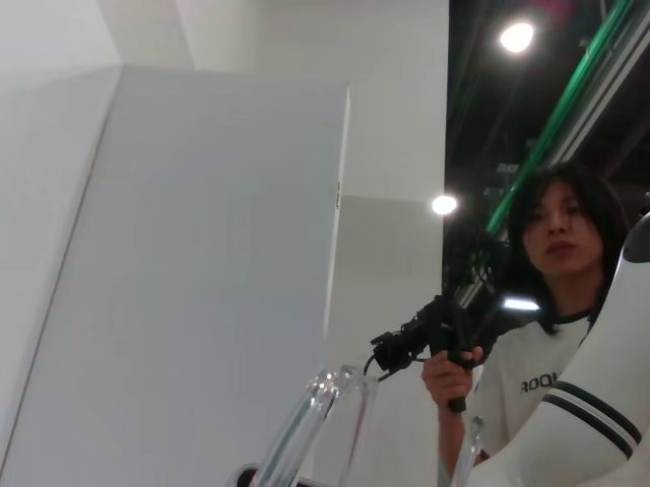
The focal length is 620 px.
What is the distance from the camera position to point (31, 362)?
83.7cm

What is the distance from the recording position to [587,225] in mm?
1078

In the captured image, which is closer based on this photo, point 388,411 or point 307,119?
point 307,119

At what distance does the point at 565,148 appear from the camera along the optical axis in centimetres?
352.2

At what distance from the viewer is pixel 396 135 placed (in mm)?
2238

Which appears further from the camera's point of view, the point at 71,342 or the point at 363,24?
the point at 363,24

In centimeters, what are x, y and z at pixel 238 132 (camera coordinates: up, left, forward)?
(18.3, 12.9, 99.6)

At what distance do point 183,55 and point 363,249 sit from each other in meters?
0.87

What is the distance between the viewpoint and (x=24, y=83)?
2.517ft

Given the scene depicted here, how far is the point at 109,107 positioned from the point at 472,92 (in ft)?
12.08

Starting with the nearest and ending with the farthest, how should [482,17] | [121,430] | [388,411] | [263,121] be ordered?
[121,430] → [263,121] → [388,411] → [482,17]

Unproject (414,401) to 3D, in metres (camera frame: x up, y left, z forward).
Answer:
(-0.441, -0.274, 1.758)

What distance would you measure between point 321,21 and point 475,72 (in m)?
1.97

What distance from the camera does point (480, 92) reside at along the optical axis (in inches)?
168.84

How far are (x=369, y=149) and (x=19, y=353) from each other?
1.59 m

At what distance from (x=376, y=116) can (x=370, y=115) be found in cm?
2.3

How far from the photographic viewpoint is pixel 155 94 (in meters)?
1.03

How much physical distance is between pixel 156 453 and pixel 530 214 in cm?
76.0

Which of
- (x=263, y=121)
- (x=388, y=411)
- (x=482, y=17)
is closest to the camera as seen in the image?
(x=263, y=121)

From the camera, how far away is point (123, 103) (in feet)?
3.35

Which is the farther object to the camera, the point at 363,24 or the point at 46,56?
the point at 363,24

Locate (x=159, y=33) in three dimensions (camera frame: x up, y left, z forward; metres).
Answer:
(0.435, 0.324, 1.277)

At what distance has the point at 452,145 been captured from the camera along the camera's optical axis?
487.3 centimetres
